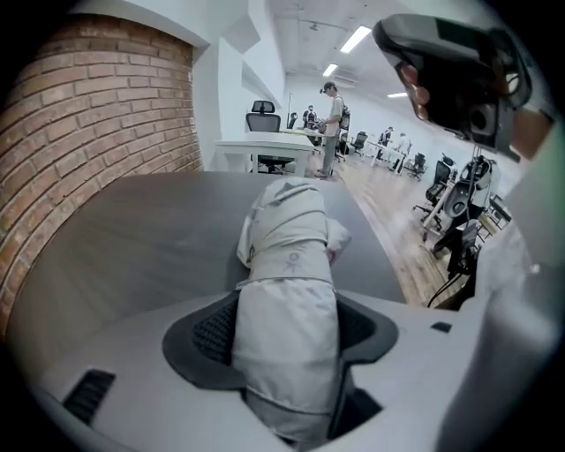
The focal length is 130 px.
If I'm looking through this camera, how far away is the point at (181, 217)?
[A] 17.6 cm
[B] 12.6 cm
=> A
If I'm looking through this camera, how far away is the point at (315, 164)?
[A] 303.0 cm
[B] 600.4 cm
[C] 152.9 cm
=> A
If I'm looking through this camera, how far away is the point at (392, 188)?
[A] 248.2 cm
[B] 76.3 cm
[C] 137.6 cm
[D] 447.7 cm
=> A
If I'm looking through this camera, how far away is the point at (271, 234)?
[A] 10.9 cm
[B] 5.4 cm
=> A
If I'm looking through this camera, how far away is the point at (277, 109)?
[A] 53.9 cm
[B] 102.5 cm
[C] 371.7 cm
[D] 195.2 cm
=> C
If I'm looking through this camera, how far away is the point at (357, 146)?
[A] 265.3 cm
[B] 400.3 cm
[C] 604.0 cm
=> B
